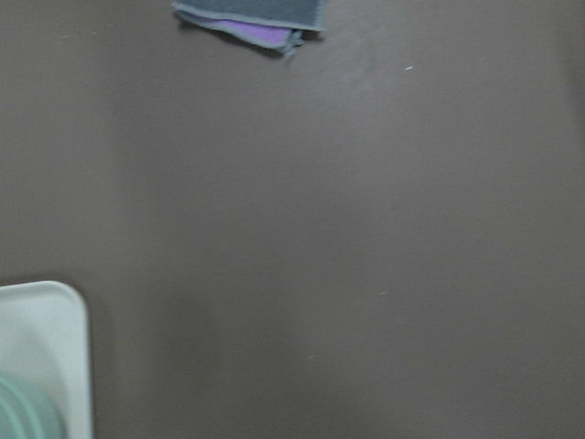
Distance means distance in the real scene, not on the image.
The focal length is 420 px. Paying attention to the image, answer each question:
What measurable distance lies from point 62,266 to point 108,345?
79mm

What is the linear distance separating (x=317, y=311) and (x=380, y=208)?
100mm

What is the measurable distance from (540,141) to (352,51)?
0.176 meters

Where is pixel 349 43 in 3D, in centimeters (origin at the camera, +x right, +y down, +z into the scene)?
(4.9, -15.4, 37.3)

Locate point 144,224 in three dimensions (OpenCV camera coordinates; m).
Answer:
(-0.128, 0.006, 0.365)

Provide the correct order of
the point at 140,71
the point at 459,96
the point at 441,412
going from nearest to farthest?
the point at 441,412 → the point at 459,96 → the point at 140,71

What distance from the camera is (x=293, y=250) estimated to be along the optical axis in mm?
354

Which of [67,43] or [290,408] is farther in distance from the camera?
[67,43]

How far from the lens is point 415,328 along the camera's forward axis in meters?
0.338

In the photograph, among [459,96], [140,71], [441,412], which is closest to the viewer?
[441,412]

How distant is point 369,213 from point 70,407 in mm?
296

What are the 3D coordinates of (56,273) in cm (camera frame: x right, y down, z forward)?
(-20.5, 4.8, 36.5)

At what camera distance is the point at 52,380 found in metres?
0.353

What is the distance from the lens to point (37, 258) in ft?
1.207

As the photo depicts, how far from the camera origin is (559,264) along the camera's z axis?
0.337 meters

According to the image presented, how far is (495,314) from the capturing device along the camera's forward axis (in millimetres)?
334

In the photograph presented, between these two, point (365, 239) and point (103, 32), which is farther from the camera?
point (103, 32)

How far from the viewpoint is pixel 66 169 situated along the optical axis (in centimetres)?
37.6

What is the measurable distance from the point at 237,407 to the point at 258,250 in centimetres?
12.8

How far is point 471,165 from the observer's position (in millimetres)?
352

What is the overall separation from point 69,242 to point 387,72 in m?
0.313

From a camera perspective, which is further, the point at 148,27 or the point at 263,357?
the point at 148,27

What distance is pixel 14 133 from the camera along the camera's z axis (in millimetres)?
384
